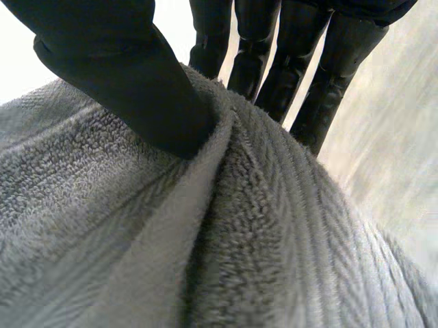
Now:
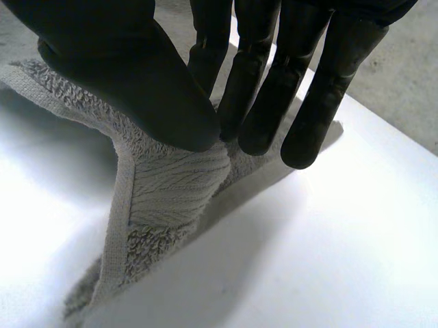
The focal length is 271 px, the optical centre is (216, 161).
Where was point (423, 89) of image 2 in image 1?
out of view
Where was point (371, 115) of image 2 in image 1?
out of view
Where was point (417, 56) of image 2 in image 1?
out of view
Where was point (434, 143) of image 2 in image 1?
out of view
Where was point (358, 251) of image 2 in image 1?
out of view
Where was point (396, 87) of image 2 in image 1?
out of view
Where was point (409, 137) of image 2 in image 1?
out of view
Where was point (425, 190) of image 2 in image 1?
out of view
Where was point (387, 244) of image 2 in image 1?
out of view
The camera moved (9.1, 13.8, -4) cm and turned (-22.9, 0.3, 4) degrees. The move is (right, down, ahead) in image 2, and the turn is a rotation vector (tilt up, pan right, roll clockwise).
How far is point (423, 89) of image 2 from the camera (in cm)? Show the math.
Match in image 1: out of view, so can't triangulate
Estimated depth ≈ 50.7 cm
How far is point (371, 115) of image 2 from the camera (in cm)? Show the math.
Match in image 1: out of view, so can't triangulate
Estimated depth ≈ 53.8 cm
